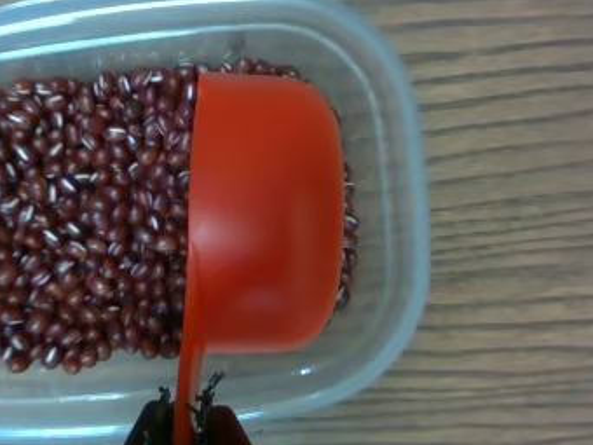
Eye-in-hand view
Is the spot at x=564, y=341 less than 10 centimetres out from the lens?
Answer: nope
I need to know which is nearer the camera, the spot at x=340, y=0 or the spot at x=18, y=224.
Answer: the spot at x=18, y=224
which is nearer, the spot at x=60, y=102 or the spot at x=496, y=157
Answer: the spot at x=60, y=102
Is the gap between the camera and the spot at x=159, y=351 smaller than 10 centimetres?
Answer: nope
